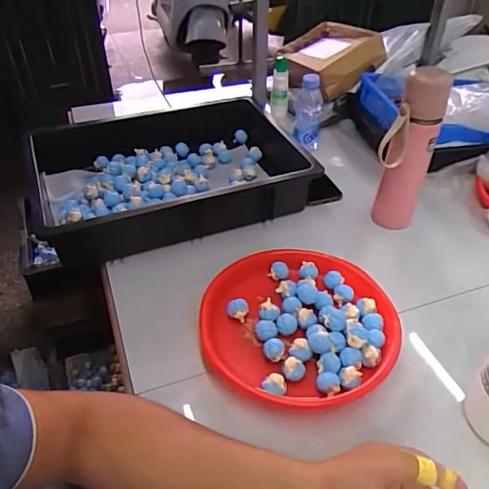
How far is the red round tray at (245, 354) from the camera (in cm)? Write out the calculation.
Opposite edges: (198, 328), (401, 328)
Physical size ≈ 26.8 cm
Size in pixels = 401 − 198 = 203 px
Focal length ≈ 460 px
Distance = focal length × physical size / size in pixels = 460 × 26.8 / 203 = 60.7 cm
